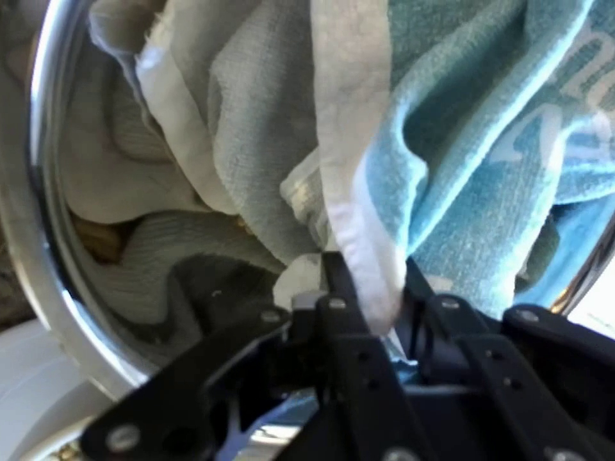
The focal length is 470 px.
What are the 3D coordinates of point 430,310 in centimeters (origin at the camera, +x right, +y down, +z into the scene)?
(3.3, 2.2, 12.9)

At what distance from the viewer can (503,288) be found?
16.6 cm

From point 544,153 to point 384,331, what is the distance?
0.083 metres

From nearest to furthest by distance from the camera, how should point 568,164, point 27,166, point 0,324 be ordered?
point 27,166 → point 568,164 → point 0,324

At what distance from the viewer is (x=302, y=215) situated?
0.187m

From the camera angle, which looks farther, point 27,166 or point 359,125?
point 359,125

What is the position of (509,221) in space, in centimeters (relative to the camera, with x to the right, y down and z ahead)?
(6.8, -0.3, 16.4)

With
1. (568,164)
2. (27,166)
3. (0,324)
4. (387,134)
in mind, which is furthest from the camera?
(0,324)

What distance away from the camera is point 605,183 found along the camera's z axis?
0.605 ft

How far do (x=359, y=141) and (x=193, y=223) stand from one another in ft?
0.286

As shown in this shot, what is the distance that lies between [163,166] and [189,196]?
0.058ft

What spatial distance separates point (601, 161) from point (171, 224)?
6.63 inches

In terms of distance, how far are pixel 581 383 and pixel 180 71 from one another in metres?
0.149

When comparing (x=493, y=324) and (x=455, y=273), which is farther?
(x=455, y=273)

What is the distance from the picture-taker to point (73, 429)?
0.169 meters

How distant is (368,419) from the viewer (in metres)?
0.078

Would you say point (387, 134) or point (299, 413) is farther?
point (299, 413)

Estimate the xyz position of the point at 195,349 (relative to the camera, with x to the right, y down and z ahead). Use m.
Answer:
(-0.026, 0.027, 0.105)

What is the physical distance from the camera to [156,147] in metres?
0.185

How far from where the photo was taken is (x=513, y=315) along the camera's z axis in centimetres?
12.4

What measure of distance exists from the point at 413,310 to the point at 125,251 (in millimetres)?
117

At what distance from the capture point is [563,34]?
14.7cm

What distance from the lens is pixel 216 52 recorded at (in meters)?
0.165
